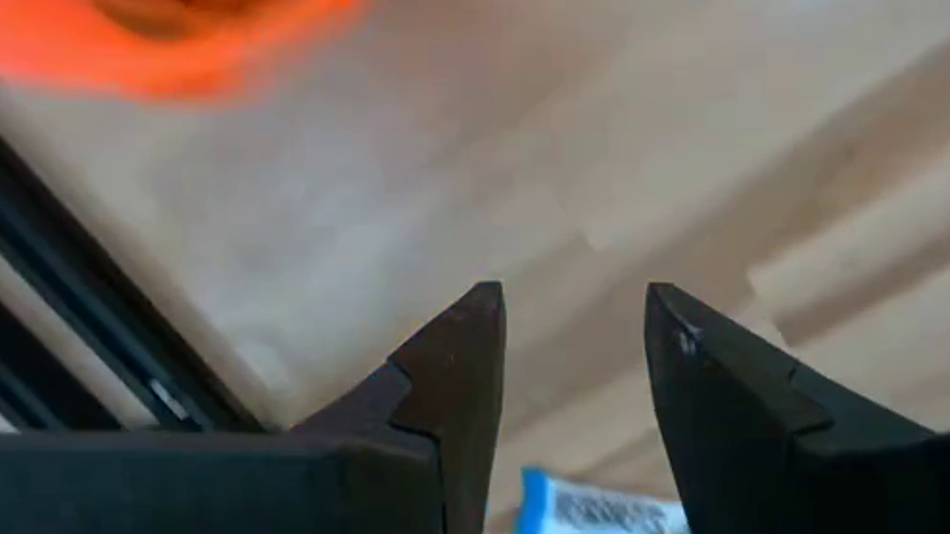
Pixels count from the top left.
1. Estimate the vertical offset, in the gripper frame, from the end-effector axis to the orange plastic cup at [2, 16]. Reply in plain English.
You'd move 4.8 cm up.
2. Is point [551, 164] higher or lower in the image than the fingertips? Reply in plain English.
In the image, point [551, 164] appears higher than the fingertips.
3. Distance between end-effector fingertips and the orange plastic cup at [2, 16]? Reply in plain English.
14.9 cm.
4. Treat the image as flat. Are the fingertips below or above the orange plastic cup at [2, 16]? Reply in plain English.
The fingertips appear below the orange plastic cup at [2, 16] in the image.
